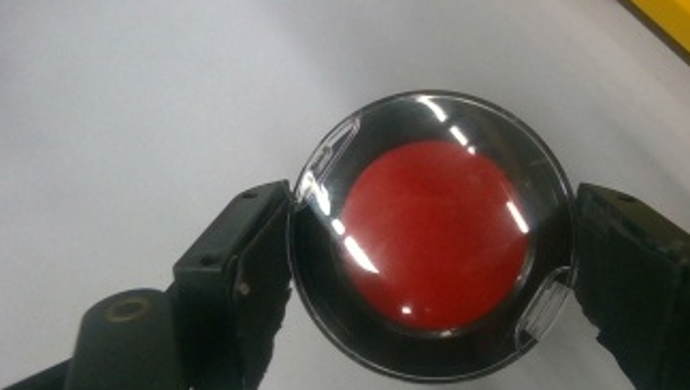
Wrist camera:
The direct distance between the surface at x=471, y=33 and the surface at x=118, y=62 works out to 15.9 cm.
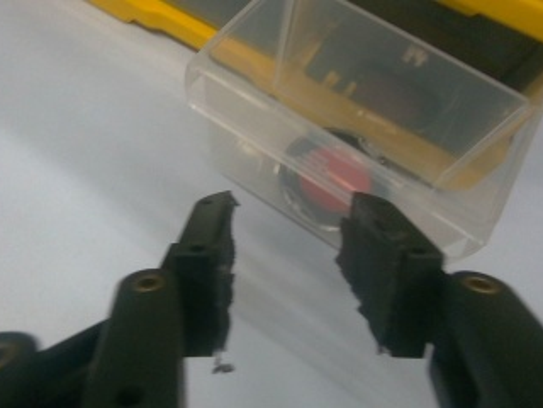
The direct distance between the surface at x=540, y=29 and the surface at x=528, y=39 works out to 1.8 cm.
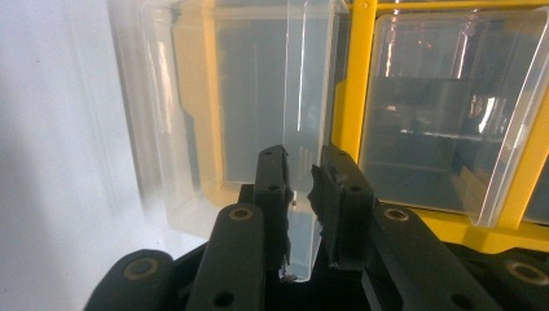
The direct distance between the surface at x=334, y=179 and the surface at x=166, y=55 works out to 13.7 cm.
